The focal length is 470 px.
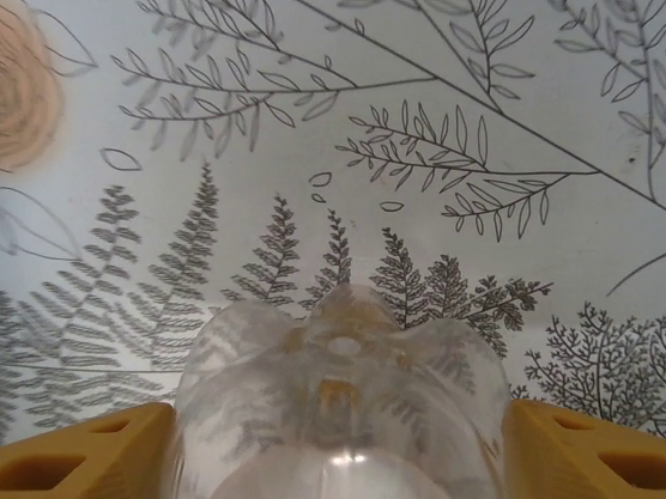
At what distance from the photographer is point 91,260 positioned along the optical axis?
0.12m

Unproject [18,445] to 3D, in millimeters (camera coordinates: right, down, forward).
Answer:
(-49, 31, 73)

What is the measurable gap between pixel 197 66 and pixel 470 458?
97 mm

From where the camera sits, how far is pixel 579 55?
9.4 centimetres

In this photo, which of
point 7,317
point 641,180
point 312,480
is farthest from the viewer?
point 7,317

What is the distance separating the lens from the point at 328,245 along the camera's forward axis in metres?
0.11

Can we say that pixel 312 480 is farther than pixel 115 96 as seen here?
No

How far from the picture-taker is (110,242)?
0.377 feet

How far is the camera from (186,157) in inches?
4.22

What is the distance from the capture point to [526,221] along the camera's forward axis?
4.11 inches

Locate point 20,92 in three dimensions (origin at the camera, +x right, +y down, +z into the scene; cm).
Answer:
(-7.0, -3.5, 10.6)

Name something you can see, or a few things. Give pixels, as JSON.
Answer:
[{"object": "clear bottle", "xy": [337, 409]}]

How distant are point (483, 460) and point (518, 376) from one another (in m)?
0.03

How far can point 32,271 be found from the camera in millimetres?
119

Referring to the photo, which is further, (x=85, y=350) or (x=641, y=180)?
(x=85, y=350)

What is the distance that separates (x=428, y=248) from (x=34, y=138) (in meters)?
0.09

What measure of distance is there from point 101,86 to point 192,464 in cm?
8.2

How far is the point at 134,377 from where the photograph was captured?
0.412 ft
